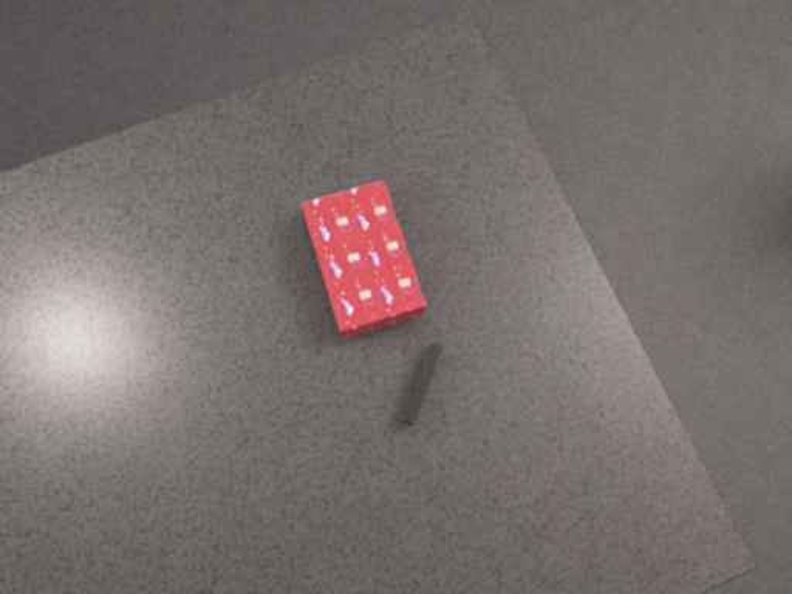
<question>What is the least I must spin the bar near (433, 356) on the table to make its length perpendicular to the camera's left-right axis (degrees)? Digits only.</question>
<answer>20</answer>
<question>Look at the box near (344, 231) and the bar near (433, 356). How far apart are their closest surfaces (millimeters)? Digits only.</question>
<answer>44</answer>
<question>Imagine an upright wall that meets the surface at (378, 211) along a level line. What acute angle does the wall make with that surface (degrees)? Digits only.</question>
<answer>90</answer>
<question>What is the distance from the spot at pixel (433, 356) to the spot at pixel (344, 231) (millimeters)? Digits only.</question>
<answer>204</answer>
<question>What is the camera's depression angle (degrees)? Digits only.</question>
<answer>73</answer>
